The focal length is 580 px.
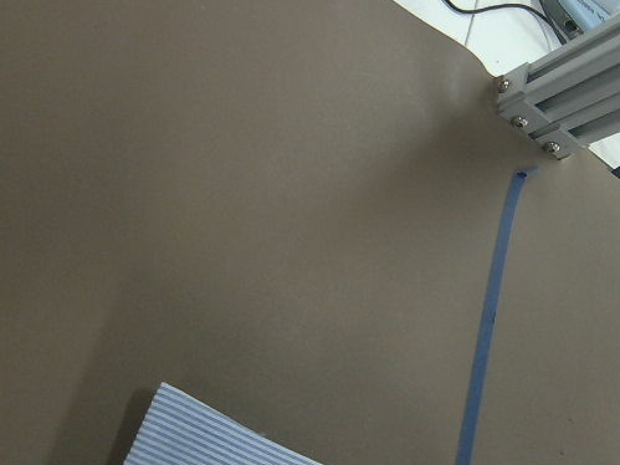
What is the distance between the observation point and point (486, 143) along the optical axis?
38.0 centimetres

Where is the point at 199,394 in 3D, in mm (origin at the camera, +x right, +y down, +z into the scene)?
(-47, 69, 245)

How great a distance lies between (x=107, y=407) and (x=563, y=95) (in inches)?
12.34

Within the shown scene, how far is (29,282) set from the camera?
0.731 ft

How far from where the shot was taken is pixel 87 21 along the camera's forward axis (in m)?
0.260

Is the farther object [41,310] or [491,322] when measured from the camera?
[491,322]

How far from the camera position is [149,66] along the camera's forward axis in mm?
271

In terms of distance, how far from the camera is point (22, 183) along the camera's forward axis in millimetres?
230

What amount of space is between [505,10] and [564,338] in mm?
388

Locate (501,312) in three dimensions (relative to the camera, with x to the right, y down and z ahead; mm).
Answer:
(113, 47, 350)

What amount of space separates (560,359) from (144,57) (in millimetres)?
301

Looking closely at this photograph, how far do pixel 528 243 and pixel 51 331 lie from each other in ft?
0.948

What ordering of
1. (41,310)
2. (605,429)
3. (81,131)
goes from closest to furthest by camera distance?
1. (41,310)
2. (81,131)
3. (605,429)

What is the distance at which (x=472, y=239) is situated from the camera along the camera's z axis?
0.353 meters

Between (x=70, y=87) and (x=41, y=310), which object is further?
(x=70, y=87)

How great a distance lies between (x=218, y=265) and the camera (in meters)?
0.264

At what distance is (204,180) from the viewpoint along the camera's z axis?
0.891 ft

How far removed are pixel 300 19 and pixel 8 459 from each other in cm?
25.7

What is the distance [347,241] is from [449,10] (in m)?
0.364

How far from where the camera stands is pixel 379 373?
294 mm

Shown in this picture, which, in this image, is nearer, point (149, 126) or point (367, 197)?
point (149, 126)

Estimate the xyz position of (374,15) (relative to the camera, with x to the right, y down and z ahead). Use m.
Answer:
(0.040, -0.135, 0.357)

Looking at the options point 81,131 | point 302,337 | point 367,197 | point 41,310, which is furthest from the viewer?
point 367,197
